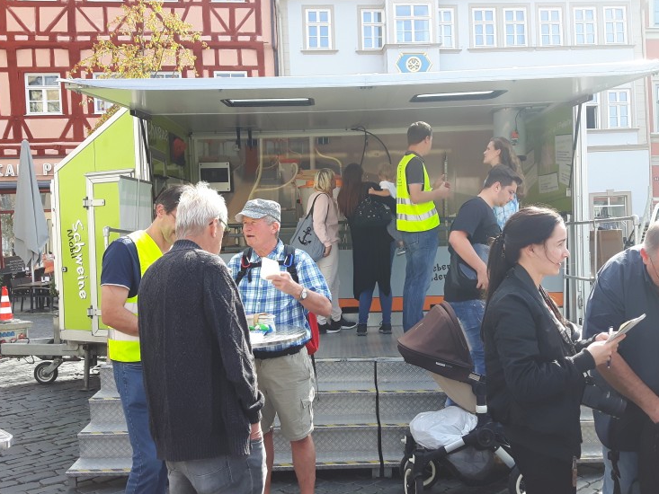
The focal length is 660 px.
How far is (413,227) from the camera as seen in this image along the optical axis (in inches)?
218

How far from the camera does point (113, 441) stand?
4.77 m

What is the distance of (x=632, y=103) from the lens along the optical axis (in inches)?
1011

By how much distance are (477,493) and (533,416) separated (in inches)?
84.7

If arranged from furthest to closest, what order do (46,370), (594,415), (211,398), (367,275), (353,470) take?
(46,370), (367,275), (353,470), (594,415), (211,398)

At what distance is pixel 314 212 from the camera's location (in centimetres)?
651

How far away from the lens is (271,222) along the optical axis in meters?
3.77

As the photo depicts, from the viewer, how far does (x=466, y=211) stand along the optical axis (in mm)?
4251

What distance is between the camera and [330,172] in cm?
649

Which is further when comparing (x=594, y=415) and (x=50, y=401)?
(x=50, y=401)

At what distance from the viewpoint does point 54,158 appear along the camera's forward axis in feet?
75.5

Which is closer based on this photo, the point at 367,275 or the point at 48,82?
the point at 367,275

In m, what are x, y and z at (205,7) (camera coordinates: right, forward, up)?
(-4.44, 23.57, 8.57)

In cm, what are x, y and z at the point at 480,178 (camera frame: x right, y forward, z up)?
(189, 822, 86)

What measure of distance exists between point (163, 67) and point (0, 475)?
1936 cm

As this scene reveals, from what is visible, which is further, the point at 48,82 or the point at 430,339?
the point at 48,82

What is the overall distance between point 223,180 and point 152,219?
78.4 inches

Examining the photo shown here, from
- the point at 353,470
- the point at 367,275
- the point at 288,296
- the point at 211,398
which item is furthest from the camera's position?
the point at 367,275

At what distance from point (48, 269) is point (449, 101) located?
10.9 meters

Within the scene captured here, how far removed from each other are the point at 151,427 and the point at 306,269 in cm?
153

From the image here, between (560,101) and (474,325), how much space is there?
307 cm

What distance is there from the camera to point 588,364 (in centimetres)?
243

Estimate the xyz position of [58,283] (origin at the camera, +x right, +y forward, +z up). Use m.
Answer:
(-3.08, 7.50, -0.41)
